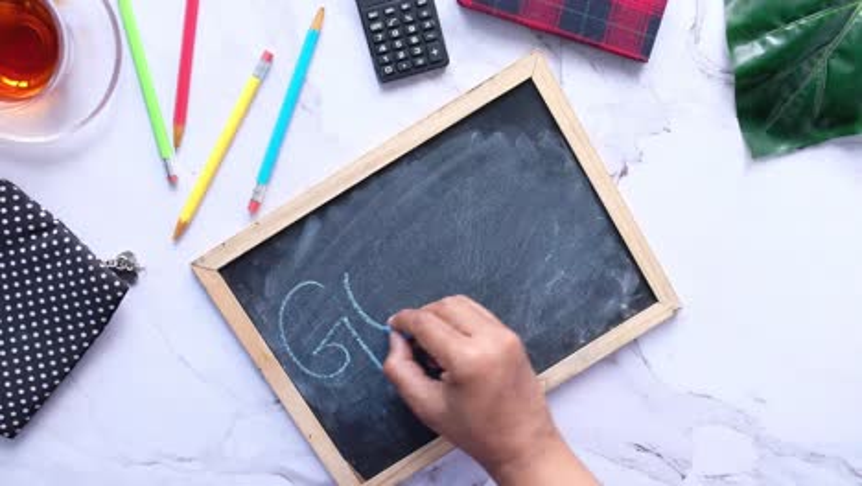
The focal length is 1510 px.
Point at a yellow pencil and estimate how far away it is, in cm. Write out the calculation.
Position in the image: (223, 144)
Edges: (174, 238), (269, 52)
Size in pixels = sqrt((269 - 174)**2 + (238 - 52)**2) = 209 px
True size ~ 18.1 cm
Distance = focal length * true size / size in pixels = 1510 * 18.1 / 209 = 130.8 cm
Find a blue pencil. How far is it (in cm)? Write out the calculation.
Position in the image: (286, 113)
Edges: (251, 212), (323, 8)
Size in pixels = sqrt((323 - 251)**2 + (212 - 8)**2) = 216 px
True size ~ 18.8 cm
Distance = focal length * true size / size in pixels = 1510 * 18.8 / 216 = 131.4 cm
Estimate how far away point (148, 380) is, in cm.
133.3
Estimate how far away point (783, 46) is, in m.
1.312
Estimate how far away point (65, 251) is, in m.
1.299
